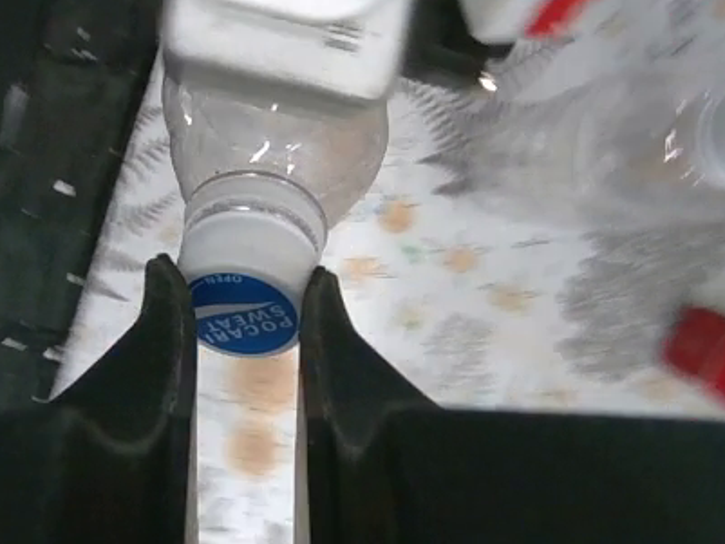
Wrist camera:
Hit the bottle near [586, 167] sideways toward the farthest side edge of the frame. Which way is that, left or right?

left

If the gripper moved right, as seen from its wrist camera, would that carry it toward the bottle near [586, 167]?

yes

